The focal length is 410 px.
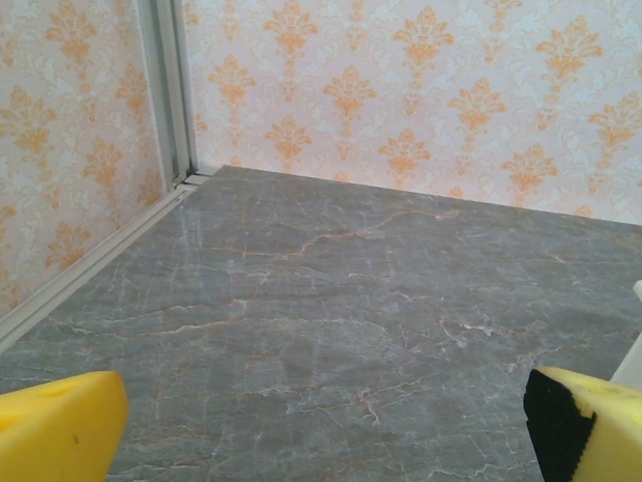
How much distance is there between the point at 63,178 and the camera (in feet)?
1.230

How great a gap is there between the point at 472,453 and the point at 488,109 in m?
0.359

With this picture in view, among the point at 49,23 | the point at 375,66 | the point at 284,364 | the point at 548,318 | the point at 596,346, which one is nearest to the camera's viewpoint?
the point at 284,364

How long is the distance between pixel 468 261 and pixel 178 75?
0.393 metres

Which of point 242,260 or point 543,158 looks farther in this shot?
point 543,158

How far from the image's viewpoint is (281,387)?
0.237 meters

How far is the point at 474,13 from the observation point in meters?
0.402

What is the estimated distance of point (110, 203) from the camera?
44.2 centimetres

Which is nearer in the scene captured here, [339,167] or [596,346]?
[596,346]

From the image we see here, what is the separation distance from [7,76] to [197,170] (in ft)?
0.832

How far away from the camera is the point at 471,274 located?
344 millimetres

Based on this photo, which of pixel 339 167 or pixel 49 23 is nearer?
pixel 49 23

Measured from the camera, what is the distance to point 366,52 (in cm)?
44.2

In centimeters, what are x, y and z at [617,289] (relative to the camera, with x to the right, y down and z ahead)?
(24.5, 4.0, 33.6)

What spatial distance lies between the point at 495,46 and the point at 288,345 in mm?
363

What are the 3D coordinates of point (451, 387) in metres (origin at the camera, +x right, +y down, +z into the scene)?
(0.078, 0.087, 0.244)

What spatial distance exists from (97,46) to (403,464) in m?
0.437

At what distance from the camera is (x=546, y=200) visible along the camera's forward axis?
473 millimetres

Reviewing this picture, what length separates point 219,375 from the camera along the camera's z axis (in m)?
0.242

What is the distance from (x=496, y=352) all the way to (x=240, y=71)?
408 millimetres

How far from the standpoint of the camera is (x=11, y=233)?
1.084 feet

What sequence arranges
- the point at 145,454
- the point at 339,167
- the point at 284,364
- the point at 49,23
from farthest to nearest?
the point at 339,167, the point at 49,23, the point at 284,364, the point at 145,454

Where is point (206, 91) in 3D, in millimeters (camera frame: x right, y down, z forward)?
(-143, -186, 503)
